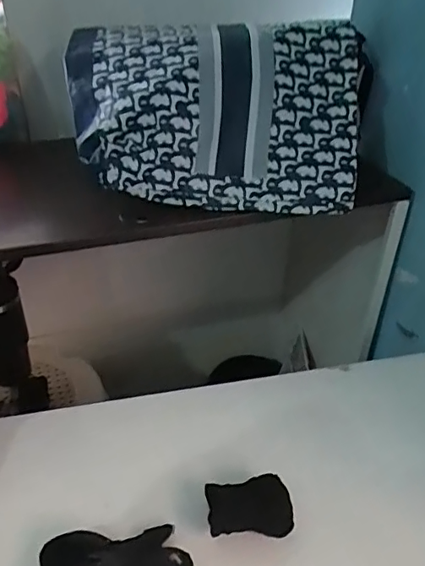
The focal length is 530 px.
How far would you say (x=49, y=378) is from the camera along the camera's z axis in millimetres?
1013

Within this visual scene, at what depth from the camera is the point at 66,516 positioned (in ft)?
1.912

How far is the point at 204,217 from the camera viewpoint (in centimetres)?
68.8

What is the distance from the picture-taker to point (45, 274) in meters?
0.964

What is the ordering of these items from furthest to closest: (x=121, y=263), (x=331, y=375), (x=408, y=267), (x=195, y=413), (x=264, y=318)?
(x=264, y=318) > (x=121, y=263) > (x=408, y=267) > (x=331, y=375) > (x=195, y=413)

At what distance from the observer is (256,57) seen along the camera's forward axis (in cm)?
69.1

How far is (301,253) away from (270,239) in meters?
0.085

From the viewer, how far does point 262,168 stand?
0.701 meters

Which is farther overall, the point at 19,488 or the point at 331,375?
the point at 331,375

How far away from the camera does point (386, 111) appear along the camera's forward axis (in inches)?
32.27

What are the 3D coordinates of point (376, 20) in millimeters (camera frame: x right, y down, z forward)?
(237, -379, 781)

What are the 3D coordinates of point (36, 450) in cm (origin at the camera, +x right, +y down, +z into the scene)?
(-21.7, 20.7, 65.4)

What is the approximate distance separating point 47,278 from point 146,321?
0.268 m

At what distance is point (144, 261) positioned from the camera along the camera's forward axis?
102.6 centimetres

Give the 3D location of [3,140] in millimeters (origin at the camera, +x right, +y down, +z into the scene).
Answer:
(-336, -229, 870)

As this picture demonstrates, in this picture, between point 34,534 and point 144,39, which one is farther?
point 144,39

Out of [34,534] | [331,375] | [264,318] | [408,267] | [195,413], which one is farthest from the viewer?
[264,318]

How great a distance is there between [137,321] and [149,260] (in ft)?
0.627

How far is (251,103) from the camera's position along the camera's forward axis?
68.5 cm

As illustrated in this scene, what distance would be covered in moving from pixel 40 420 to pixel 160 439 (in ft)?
0.551

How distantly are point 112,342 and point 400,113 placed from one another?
2.465 feet

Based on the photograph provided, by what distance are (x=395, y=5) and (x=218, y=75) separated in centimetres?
27.3
